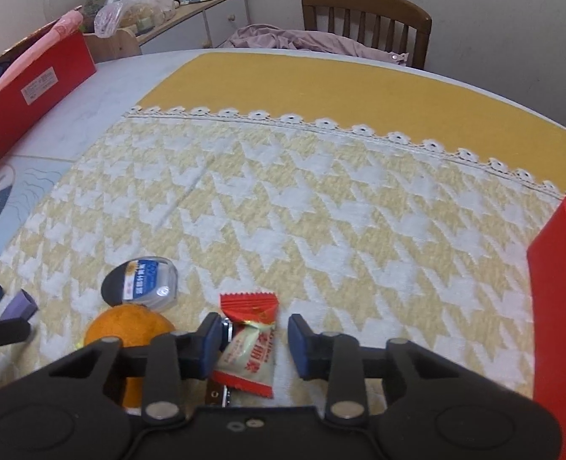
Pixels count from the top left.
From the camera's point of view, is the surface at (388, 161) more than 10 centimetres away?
yes

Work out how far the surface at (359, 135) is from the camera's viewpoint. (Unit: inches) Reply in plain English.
Seen from the camera, the surface at (359, 135) lies at a depth of 10.9 inches.

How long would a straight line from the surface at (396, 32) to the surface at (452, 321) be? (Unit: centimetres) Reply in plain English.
The Euclidean distance from the surface at (396, 32) to the surface at (452, 321) measures 92.3 centimetres.

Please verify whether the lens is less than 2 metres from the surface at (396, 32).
yes

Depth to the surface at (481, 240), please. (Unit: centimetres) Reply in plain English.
From the viewpoint of this photo, the surface at (481, 240) is 20.1 centimetres away.

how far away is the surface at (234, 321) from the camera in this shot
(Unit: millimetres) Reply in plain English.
The estimated depth of the surface at (234, 321) from the camera is 145 millimetres.

